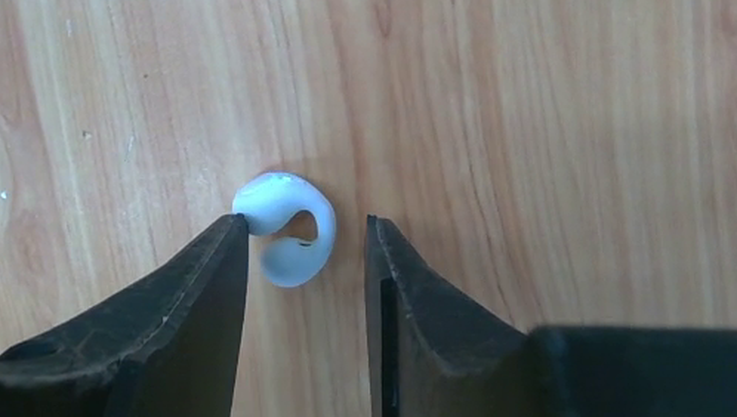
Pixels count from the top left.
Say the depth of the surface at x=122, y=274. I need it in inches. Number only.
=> 6.6
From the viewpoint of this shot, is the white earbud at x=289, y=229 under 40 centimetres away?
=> yes
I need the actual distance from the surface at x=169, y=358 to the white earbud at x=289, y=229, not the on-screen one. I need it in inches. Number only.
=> 3.0
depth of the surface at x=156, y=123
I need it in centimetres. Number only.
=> 15.6
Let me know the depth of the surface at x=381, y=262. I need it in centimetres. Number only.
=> 11.3
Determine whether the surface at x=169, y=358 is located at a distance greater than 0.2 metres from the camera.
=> no
